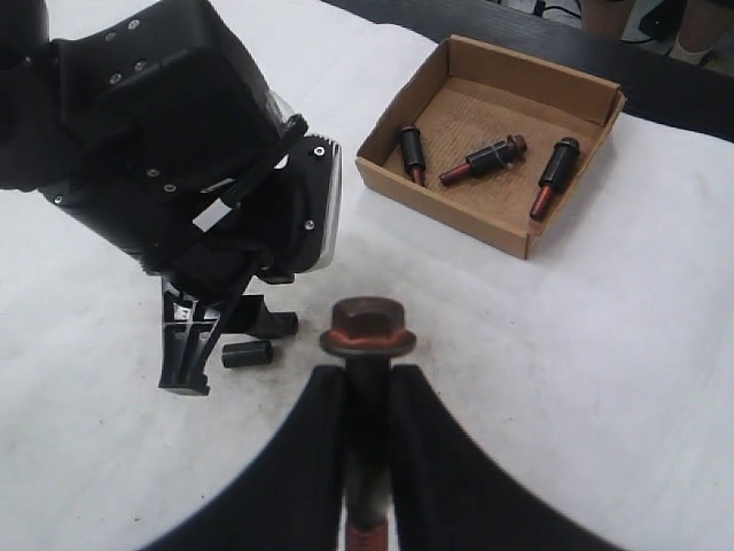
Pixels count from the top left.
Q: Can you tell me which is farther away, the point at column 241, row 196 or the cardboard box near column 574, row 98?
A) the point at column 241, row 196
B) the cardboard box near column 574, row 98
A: B) the cardboard box near column 574, row 98
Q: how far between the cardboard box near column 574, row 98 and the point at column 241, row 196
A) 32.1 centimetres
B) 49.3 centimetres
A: A) 32.1 centimetres
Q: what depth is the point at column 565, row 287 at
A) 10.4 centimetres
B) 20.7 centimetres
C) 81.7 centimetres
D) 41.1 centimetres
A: D) 41.1 centimetres
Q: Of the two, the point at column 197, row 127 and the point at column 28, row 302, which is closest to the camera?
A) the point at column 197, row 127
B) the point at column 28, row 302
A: A) the point at column 197, row 127
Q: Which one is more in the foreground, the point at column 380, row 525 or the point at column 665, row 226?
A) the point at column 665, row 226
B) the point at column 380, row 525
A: B) the point at column 380, row 525
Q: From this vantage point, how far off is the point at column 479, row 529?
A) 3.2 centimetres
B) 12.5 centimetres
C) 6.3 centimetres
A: C) 6.3 centimetres
